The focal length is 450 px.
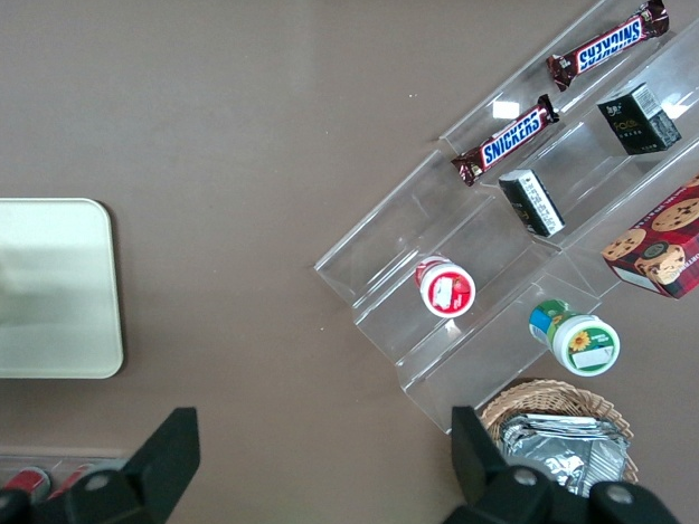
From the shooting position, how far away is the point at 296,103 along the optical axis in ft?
1.88

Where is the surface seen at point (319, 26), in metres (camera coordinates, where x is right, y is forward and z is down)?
(-0.038, 0.554, -0.295)

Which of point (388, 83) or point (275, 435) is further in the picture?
point (275, 435)

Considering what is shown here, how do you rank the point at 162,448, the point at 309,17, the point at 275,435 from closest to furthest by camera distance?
1. the point at 162,448
2. the point at 309,17
3. the point at 275,435

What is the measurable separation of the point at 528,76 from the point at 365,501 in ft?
2.08

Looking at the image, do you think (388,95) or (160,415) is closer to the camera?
(388,95)

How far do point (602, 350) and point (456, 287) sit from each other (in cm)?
12.8

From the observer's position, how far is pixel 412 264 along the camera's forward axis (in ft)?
1.92

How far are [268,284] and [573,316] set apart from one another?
14.99 inches

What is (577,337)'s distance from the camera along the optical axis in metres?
0.37

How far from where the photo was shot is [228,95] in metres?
0.57

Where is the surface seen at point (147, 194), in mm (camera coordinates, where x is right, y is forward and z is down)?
(-270, 597, -90)

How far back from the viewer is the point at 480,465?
0.11m

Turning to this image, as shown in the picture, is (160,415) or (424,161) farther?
(160,415)

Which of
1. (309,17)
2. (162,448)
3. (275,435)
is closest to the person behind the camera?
(162,448)

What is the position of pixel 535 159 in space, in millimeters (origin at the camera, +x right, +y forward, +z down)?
(227, 541, -126)

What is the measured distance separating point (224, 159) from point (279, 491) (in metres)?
0.49

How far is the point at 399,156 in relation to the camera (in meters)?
0.58

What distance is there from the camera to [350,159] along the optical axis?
1.910 ft

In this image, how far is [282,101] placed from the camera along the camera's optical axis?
572 mm

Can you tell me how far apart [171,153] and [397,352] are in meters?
0.40

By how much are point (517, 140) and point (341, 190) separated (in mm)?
224

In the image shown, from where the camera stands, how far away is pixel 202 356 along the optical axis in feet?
2.08
